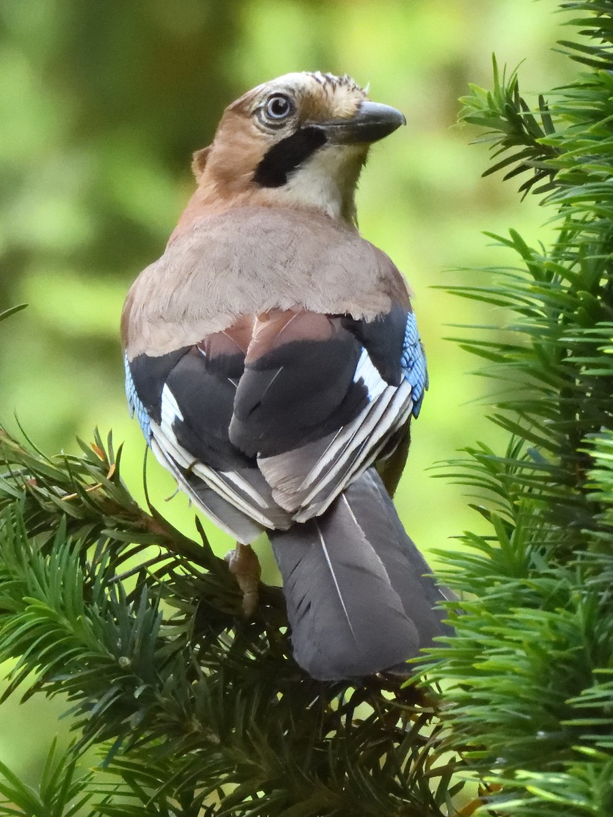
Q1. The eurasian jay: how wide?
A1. ~13.4 cm

